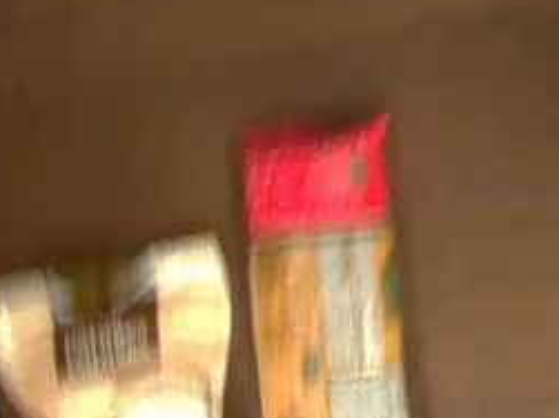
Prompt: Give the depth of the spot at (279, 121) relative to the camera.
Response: ~46.7cm

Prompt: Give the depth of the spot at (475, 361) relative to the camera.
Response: ~41.4cm

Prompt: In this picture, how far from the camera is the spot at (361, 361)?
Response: ~41.1cm

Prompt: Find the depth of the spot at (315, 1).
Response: ~46.4cm

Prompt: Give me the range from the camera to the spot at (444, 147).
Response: ~42.8cm

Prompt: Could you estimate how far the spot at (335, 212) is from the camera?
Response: ~41.8cm

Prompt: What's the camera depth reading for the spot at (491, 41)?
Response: ~42.1cm

